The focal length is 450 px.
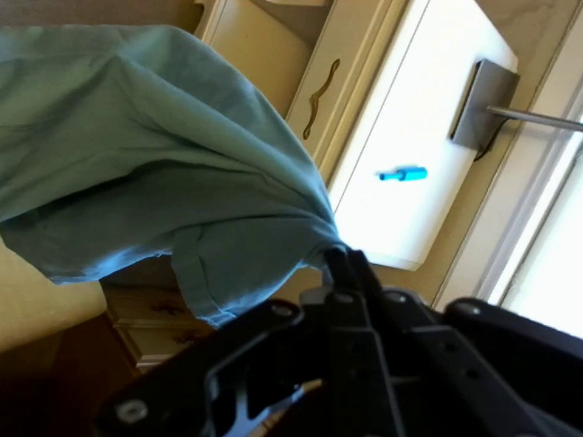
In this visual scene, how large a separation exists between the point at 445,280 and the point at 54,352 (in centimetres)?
105.3

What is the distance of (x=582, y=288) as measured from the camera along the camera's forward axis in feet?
2.667

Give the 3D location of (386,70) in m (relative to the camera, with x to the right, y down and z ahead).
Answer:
(0.142, -0.223, 0.679)

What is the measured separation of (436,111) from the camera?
0.784 m

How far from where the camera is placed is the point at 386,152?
0.744 metres

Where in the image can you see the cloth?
[148, 139]

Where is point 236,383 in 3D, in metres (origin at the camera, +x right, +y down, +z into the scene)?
(-0.013, 0.038, 0.100)

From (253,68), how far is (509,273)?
768mm

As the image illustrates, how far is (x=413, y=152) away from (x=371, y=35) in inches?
8.24

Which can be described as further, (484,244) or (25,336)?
(484,244)

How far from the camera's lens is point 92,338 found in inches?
42.32

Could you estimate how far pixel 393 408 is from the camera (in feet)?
0.255

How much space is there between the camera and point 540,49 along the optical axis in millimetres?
862

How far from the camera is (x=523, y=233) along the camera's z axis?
831mm

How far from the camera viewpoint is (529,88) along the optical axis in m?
0.866

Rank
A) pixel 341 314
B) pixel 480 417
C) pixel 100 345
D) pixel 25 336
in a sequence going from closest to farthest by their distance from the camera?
pixel 480 417 → pixel 341 314 → pixel 25 336 → pixel 100 345

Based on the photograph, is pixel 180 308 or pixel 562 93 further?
pixel 180 308

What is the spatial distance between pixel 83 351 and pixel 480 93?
3.513 ft
